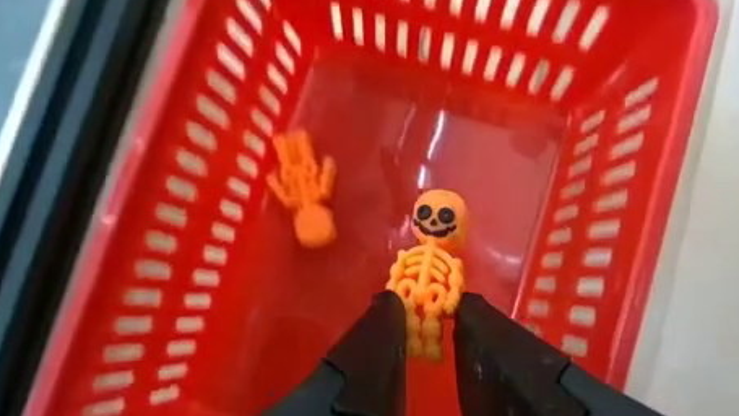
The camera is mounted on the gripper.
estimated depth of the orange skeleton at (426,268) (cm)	10.5
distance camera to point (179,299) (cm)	14.3
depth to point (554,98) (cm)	15.9
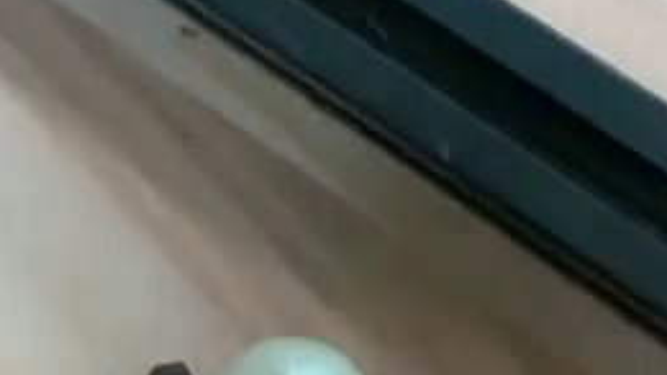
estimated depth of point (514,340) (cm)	11.5
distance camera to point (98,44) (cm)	12.3
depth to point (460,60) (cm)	10.3
